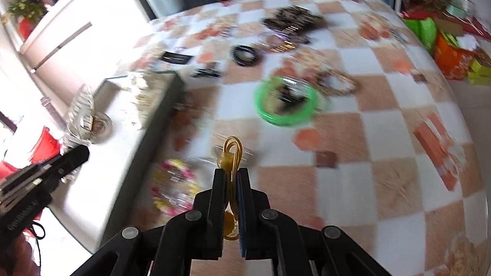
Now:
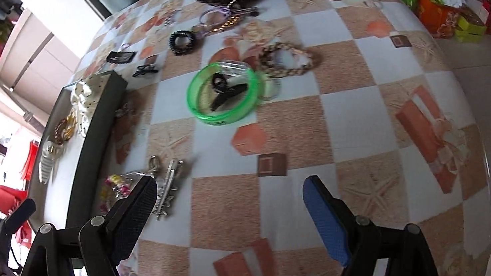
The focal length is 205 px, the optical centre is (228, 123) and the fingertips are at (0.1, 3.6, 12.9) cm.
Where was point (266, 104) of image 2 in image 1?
[319, 114]
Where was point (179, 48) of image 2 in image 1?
[242, 60]
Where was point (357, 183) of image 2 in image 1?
[386, 177]
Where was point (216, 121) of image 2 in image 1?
[281, 123]
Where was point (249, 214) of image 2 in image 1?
[307, 196]
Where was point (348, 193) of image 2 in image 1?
[380, 184]
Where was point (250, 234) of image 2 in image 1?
[308, 213]
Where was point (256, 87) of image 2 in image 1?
[312, 101]
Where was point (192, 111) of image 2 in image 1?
[259, 113]
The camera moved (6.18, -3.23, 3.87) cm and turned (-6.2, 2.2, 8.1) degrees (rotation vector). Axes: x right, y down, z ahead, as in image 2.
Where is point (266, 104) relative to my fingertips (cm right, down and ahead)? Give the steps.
Match in image 1: (319, 114)
Lens distortion: too large to triangulate
Estimated depth: about 19.4 cm
Right of the camera = (x - centre x) * depth / focal length = (266 - 228) * 19.4 / 205 = 3.6 cm
Down from the camera = (y - centre y) * depth / focal length = (104 - 123) * 19.4 / 205 = -1.8 cm
From the fingertips = (right, down, depth) - fingertips = (3.6, -1.8, 19.4) - (0.1, 3.6, 12.9) = (3.5, -5.4, 6.5) cm
Between the fingers? no
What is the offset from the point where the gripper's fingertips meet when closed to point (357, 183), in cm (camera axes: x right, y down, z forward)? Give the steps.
Match in image 1: (386, 177)
Lens distortion: large, but it mostly cancels out here
Without the rotation = (386, 177) rotated by (6.2, -2.2, -8.1) degrees = (376, 132)
Disparity in y = 132 - 183 = -51 px
Pixels from centre = 132 - 123 = 9 px
Depth = (focal length * move down - pixels from centre * move ahead) / disparity = (205 * (-3.23) - 9 * 3.87) / (-51) = (-662.15 - 34.83) / (-51) = -696.98 / (-51) = 13.7 cm
Right of the camera: about 10.3 cm
Down from the camera: about 4.8 cm
From the fingertips = (right, down, depth) - fingertips = (10.3, 4.8, 13.7) - (0.1, 3.6, 12.9) = (10.2, 1.2, 0.8) cm
Between the fingers? no
